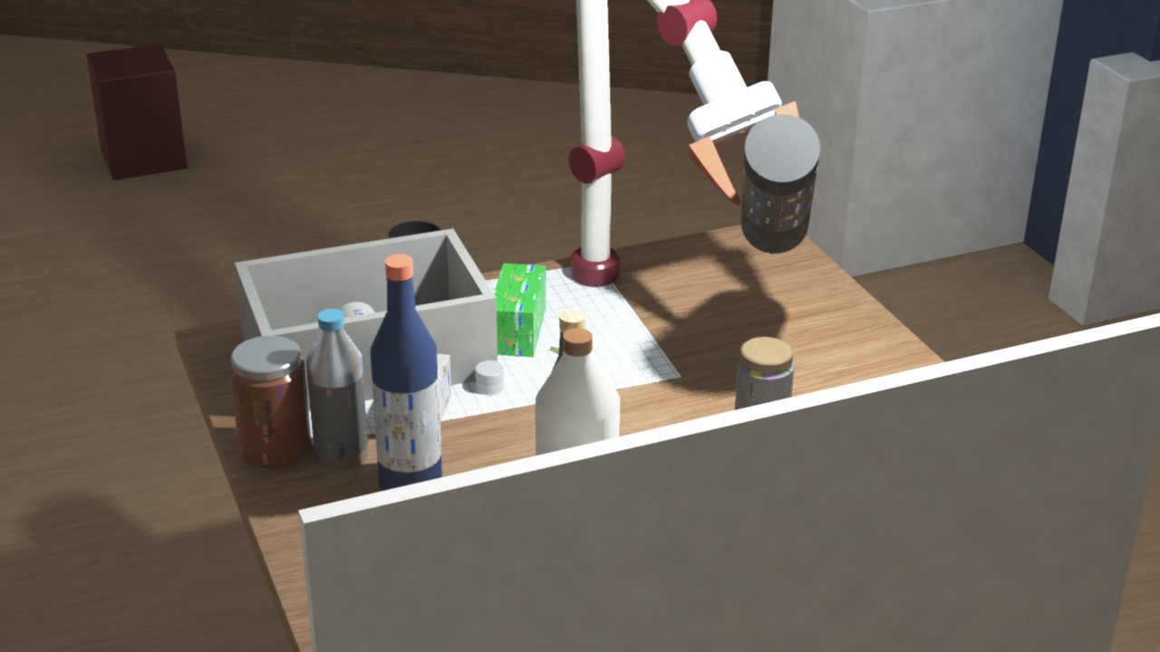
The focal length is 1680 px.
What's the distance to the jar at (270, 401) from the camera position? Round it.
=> It's 6 feet away.
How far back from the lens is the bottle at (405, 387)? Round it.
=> Looks like 6 feet.
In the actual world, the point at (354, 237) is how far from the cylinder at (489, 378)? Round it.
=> roughly 7 feet
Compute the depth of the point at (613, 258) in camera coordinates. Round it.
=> It's roughly 8 feet from the lens.
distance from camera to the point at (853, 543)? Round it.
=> Roughly 6 feet.
